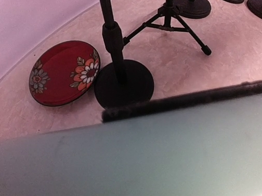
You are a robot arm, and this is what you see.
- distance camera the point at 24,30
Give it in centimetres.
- 38.5 cm.
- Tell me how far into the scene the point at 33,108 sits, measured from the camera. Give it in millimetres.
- 341 mm.
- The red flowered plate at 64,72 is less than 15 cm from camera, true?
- No.
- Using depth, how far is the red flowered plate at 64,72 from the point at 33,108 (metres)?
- 0.097 m.
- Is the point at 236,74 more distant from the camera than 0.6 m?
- No.
